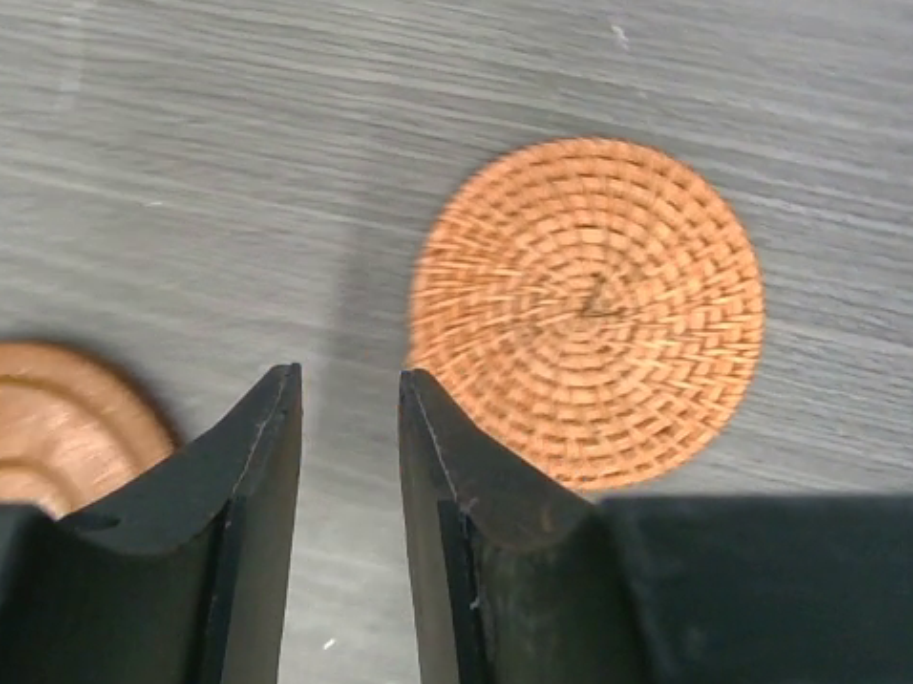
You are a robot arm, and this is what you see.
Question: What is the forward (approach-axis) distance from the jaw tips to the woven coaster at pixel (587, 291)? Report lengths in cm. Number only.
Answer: 5.1

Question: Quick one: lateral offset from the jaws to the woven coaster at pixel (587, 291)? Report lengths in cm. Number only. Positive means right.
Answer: +6.6

